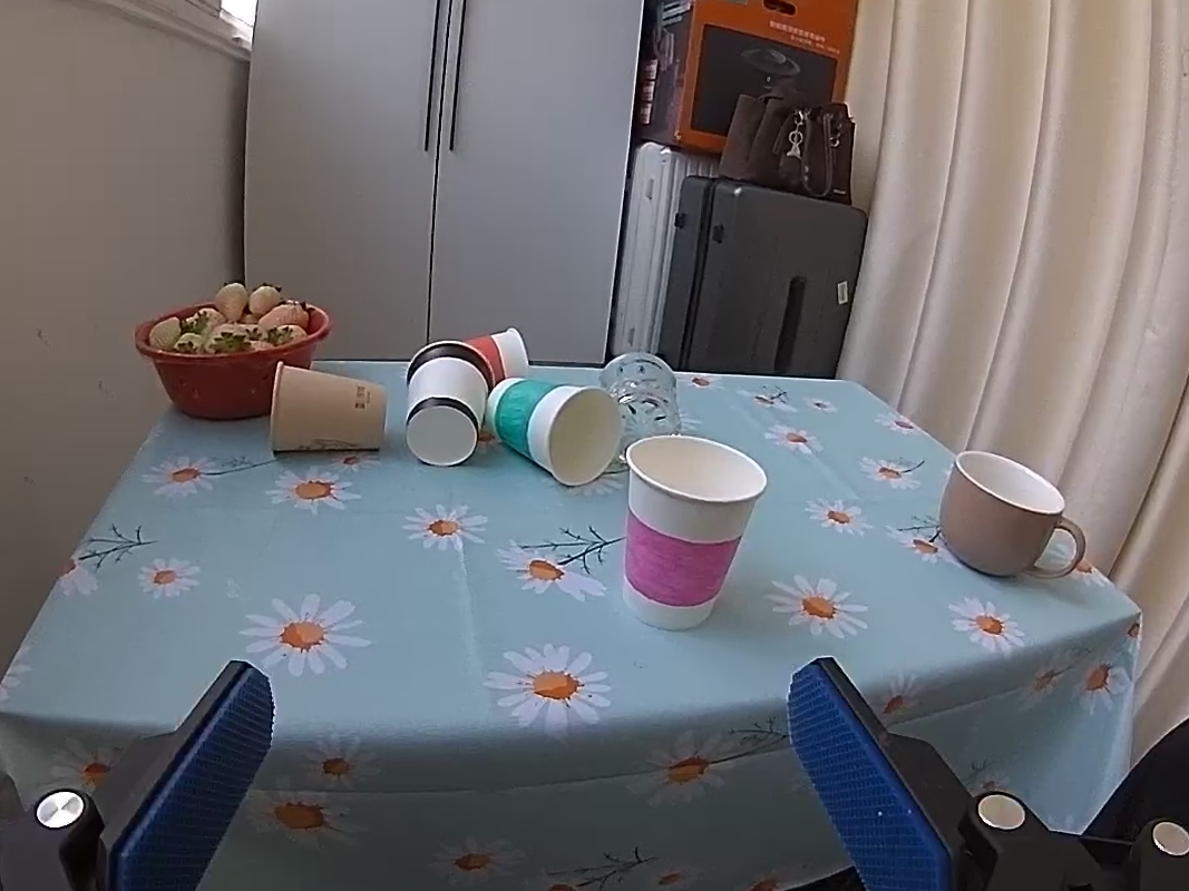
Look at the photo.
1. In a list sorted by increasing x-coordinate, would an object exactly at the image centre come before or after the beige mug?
Before
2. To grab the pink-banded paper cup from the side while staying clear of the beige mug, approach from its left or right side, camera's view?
Left
